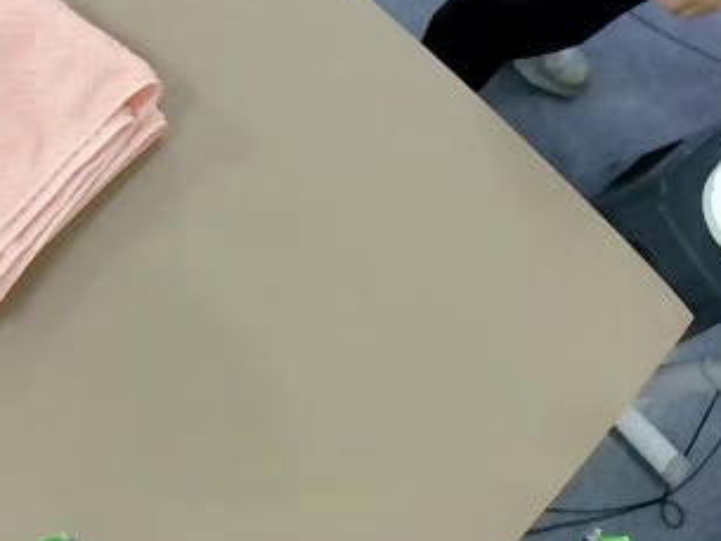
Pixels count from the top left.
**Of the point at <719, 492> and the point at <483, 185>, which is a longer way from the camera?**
The point at <719, 492> sits farther back.

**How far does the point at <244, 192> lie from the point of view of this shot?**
Approximately 709 millimeters.

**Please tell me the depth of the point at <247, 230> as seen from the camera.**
The point at <247, 230> sits about 703 millimeters away.

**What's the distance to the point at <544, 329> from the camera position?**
I'd say 733 millimeters.

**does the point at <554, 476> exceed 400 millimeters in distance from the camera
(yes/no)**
Yes

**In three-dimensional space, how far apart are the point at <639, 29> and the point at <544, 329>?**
That's roughly 1438 millimeters.

